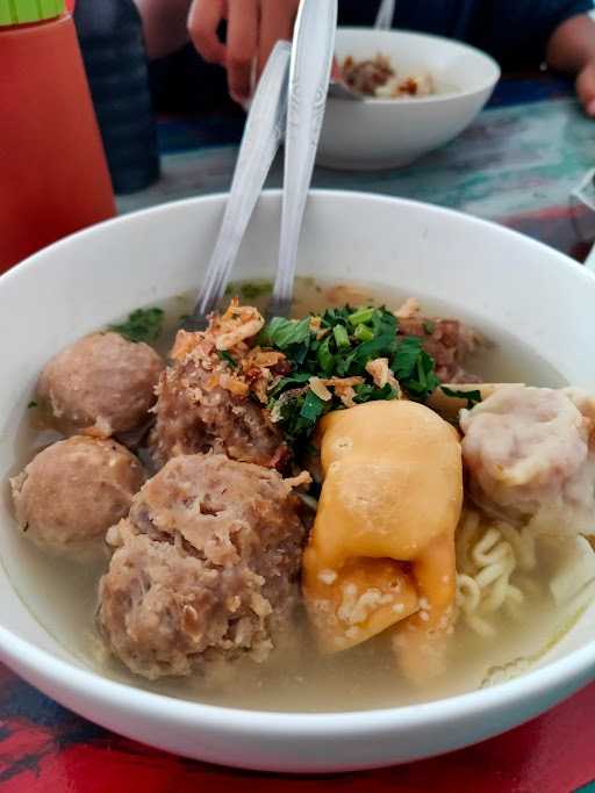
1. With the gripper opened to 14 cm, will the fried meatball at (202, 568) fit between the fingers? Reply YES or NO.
YES.
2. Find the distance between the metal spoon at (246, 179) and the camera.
43 cm.
